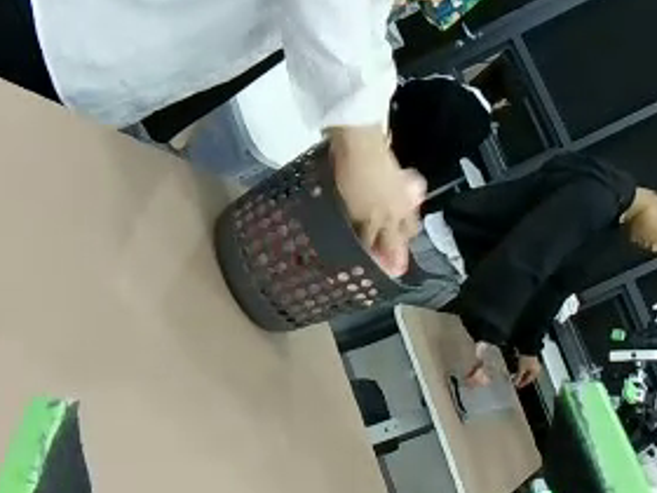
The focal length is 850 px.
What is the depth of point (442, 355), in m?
2.311
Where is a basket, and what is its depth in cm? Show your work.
Position in the image: (303, 259)
Endpoints: (258, 183), (335, 320)
Apparent span = sqrt((335 - 258)^2 + (320 - 183)^2) = 157 px
Actual span: about 20.5 cm
Distance = focal length * actual span / apparent span = 850 * 20.5 / 157 = 111.0 cm
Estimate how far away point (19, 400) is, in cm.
64.5
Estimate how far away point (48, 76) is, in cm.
93.4
